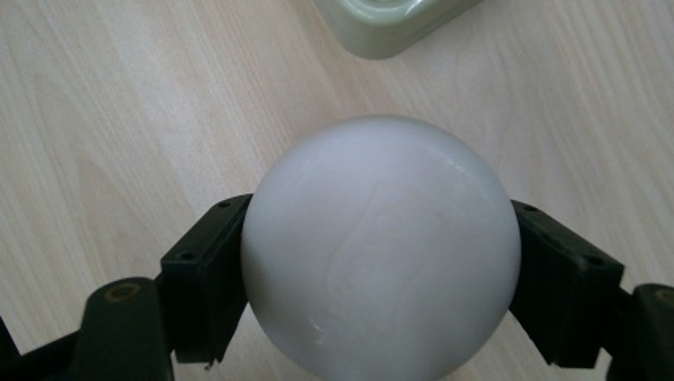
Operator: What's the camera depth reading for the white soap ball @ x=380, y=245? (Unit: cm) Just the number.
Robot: 6.8
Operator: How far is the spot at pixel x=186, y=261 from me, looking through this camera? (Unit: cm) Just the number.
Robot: 6.3
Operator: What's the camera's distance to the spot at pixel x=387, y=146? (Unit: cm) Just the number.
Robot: 6.9
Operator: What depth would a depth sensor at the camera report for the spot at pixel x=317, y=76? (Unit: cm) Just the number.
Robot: 15.4
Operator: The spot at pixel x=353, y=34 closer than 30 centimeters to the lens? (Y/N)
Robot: Y
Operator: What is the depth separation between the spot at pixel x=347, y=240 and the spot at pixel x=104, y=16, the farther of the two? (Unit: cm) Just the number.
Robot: 8.8
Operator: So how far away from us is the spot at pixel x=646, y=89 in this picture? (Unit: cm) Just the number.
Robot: 15.0
